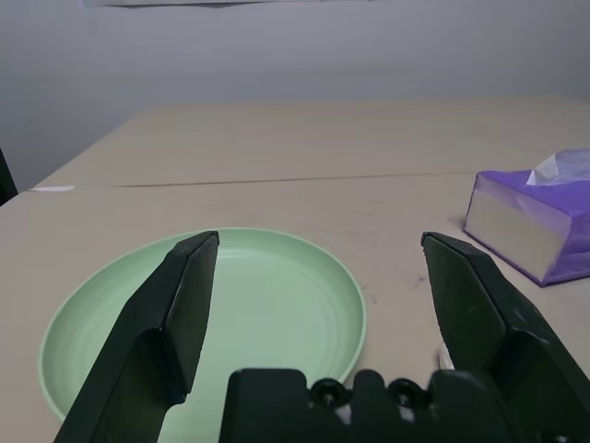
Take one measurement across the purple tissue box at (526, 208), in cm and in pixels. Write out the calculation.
True size ≈ 8.6 cm
Edges: (526, 171), (526, 275)
Apparent size = 275 − 171 = 104 px
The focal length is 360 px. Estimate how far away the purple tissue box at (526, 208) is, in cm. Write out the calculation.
Depth = focal length × true size / apparent size = 360 × 8.6 / 104 = 29.8 cm
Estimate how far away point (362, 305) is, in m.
0.220
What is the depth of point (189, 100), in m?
1.264
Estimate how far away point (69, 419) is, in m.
0.059
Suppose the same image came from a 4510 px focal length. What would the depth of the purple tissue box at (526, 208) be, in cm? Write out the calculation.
Depth = focal length × true size / apparent size = 4510 × 8.6 / 104 = 372.9 cm
